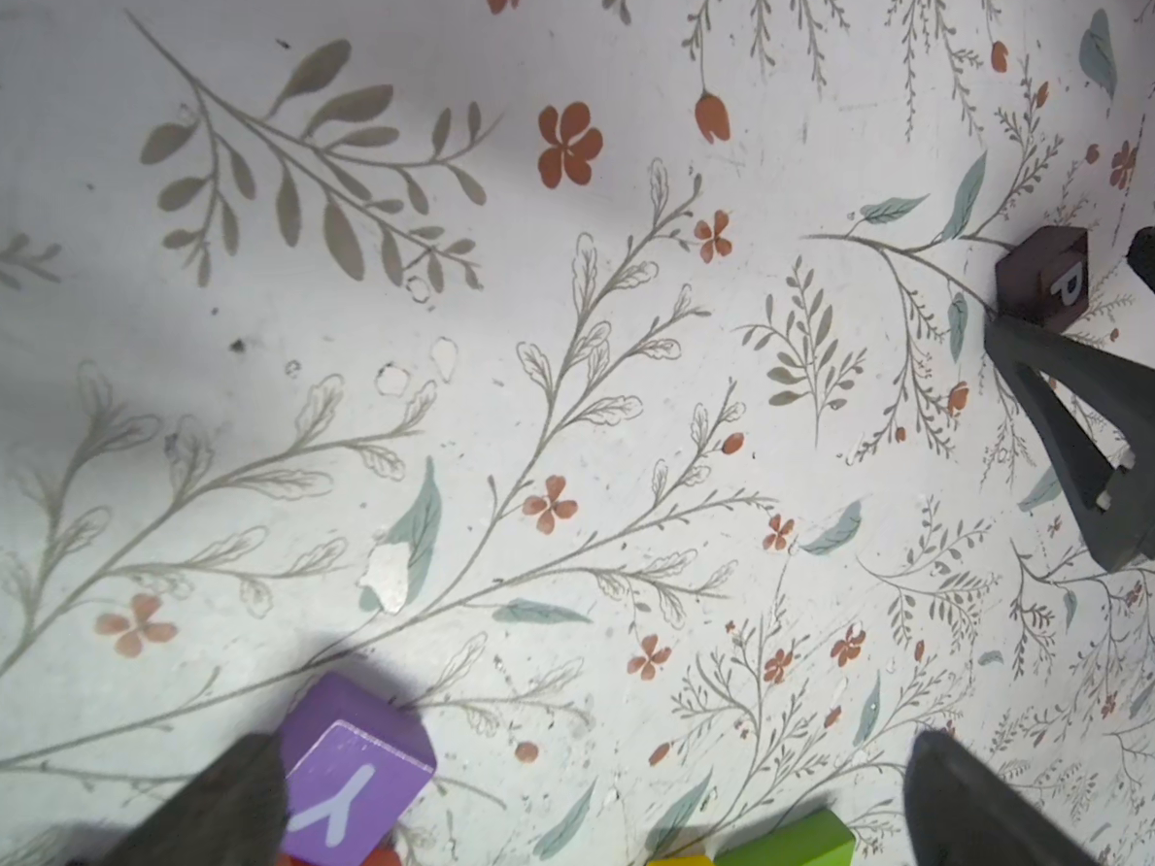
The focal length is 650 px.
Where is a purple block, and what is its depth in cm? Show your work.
Position in the image: (356, 749)
Edge pixels: (281, 733), (396, 820)
Apparent size = sqrt((396 - 281)^2 + (820 - 733)^2) = 144 px
True size ≈ 3.2 cm
Distance = focal length * true size / apparent size = 650 * 3.2 / 144 = 14.4 cm
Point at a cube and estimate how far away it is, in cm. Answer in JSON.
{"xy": [1041, 275], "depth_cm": 22.1}
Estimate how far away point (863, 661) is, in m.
0.249
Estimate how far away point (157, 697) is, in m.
0.130
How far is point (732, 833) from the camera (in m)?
0.237
